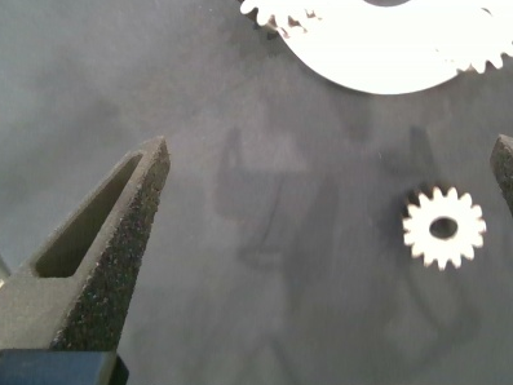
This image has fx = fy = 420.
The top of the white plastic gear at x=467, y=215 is 2 cm above the table.
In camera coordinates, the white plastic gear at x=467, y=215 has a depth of 22 cm.
